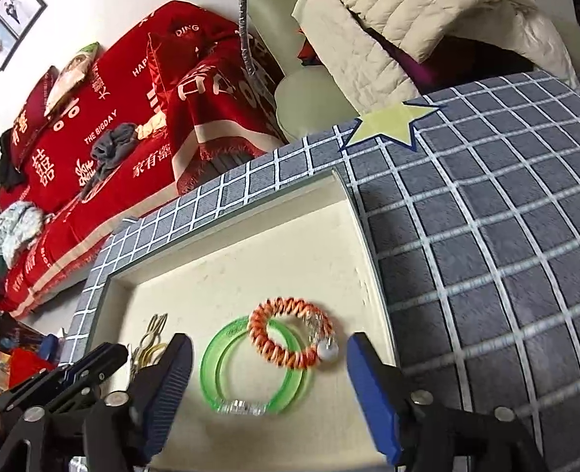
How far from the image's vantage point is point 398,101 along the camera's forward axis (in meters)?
0.453

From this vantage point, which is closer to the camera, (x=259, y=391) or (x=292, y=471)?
(x=292, y=471)

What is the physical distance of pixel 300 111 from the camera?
22.55 inches

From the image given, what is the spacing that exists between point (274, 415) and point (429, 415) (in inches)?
5.04

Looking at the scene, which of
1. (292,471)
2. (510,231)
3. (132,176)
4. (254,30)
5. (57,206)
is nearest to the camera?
(292,471)

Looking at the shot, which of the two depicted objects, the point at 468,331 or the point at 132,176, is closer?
the point at 468,331

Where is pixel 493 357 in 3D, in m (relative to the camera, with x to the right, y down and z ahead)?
(0.116, 0.064, 0.130)

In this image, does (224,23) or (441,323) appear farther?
(224,23)

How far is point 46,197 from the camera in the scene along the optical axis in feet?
5.352

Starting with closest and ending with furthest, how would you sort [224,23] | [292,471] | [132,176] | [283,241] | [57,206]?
[292,471] < [283,241] < [132,176] < [224,23] < [57,206]

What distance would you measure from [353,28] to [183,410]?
0.617m

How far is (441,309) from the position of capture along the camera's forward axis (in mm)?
165

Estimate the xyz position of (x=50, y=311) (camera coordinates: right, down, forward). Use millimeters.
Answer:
(-1819, 537, 1712)

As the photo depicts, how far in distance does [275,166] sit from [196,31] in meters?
1.260

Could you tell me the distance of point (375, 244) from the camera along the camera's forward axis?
218 millimetres

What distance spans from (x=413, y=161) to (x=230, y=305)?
0.674 feet

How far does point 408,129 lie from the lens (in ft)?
0.935

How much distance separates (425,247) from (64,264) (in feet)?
5.412

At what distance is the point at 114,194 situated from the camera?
1038mm

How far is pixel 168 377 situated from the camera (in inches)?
3.28

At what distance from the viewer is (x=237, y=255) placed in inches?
10.94

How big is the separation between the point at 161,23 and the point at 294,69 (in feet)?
2.735

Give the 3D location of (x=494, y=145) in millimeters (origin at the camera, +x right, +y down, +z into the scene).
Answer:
(187, -86, 221)
